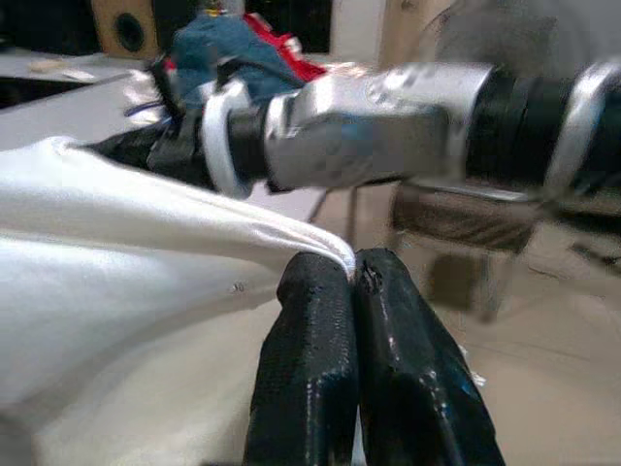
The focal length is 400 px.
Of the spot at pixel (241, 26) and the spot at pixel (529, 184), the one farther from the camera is the spot at pixel (241, 26).
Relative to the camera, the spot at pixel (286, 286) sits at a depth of 7.6 centimetres.
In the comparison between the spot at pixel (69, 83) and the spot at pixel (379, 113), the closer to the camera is the spot at pixel (379, 113).
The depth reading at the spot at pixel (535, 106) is 18.6 centimetres.
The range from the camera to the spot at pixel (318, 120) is 21.0 centimetres.
